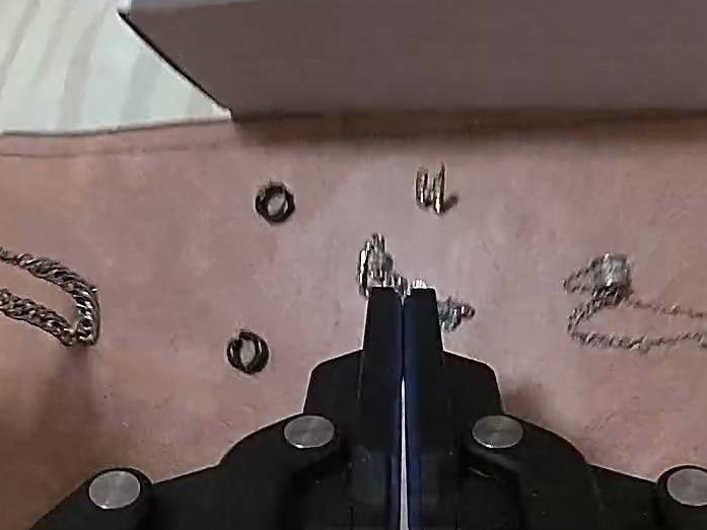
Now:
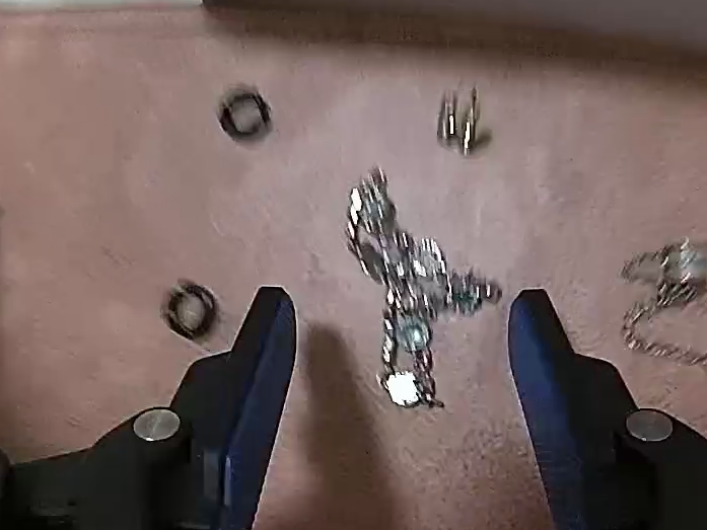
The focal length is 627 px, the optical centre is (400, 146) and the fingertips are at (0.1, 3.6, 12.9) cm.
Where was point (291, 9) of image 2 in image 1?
[301, 118]
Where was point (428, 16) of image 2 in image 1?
[403, 114]
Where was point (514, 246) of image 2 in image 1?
[482, 276]
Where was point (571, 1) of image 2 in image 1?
[504, 88]
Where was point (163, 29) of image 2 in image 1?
[204, 143]
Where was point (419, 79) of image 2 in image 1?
[402, 161]
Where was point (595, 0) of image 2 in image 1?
[521, 84]
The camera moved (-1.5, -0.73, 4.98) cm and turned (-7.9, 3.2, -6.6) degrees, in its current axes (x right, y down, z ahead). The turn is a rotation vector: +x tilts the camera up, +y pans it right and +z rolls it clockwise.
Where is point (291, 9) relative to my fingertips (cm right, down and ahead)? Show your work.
In image 1: (301, 118)
Lens distortion: too large to triangulate
Depth by eye ≈ 17.3 cm
Right of the camera ≈ -3.1 cm
Down from the camera ≈ -3.9 cm
From the fingertips = (right, down, depth) - fingertips = (-3.1, -3.9, 17.3) - (0.1, 3.6, 12.9) = (-3.2, -7.5, 4.4) cm
Between the fingers? no
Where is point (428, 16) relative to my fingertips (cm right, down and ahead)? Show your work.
In image 1: (403, 114)
Lens distortion: small
Corrected for the turn = (403, 114) rotated by (7.9, -3.2, 6.6) degrees = (377, 25)
Shift in x = 377 - 428 = -51 px
Pixels from centre = 377 - 400 = -23 px
Depth = (focal length * move right - pixels from centre * move ahead) / shift = (627 * (-1.5) - (-23) * 4.98) / (-51) = (-940.5 - (-114.54)) / (-51) = -825.96 / (-51) = 16.2 cm
Right of the camera = (x - centre x) * depth / focal length = (428 - 400) * 16.2 / 627 = 0.7 cm
Down from the camera = (y - centre y) * depth / focal length = (16 - 146) * 16.2 / 627 = -3.4 cm
From the fingertips = (right, down, depth) - fingertips = (0.7, -3.4, 16.2) - (0.1, 3.6, 12.9) = (0.6, -7.0, 3.3) cm
Between the fingers? no
